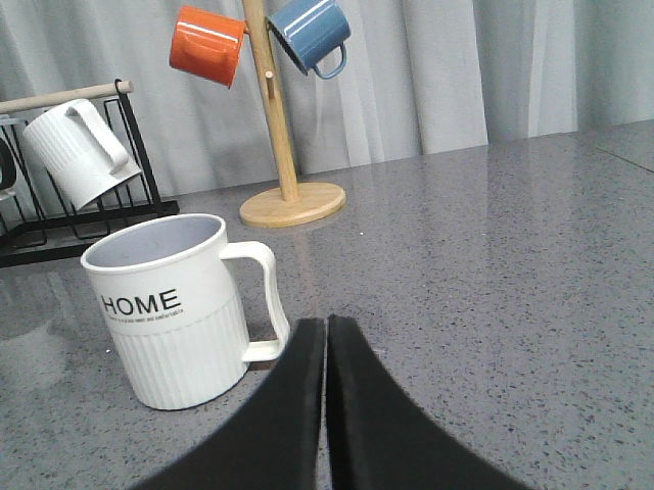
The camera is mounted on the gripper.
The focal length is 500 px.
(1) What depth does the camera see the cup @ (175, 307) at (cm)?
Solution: around 27.4 cm
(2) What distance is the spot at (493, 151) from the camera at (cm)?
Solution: around 70.9 cm
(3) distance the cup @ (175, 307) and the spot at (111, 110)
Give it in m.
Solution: around 0.448 m
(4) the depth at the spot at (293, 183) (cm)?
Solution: around 62.1 cm
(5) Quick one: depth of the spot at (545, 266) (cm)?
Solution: around 39.1 cm
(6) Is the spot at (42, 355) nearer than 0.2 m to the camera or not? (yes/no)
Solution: no
